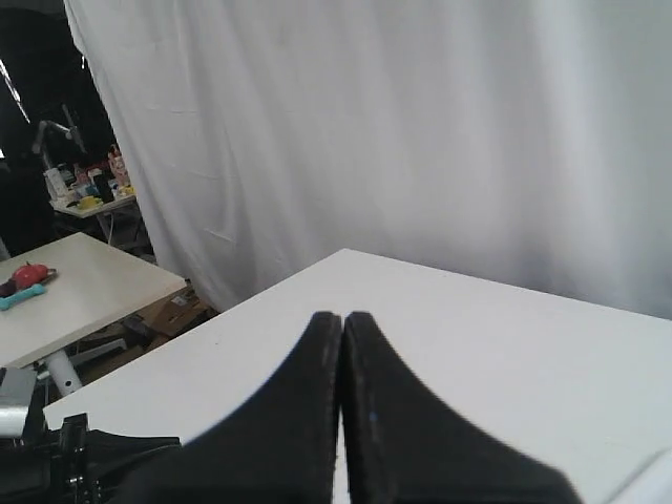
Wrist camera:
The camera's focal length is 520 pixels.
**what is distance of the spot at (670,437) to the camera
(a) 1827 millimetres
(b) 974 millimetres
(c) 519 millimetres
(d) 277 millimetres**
(c) 519 millimetres

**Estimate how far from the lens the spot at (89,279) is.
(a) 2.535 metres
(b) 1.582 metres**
(b) 1.582 metres

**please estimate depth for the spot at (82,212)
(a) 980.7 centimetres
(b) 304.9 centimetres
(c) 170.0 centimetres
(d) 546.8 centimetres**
(b) 304.9 centimetres

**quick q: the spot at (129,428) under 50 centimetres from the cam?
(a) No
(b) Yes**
(a) No

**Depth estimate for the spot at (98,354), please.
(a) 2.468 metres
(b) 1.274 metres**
(a) 2.468 metres

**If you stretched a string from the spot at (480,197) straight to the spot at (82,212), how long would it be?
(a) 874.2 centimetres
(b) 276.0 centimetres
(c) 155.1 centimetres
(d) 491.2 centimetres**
(b) 276.0 centimetres

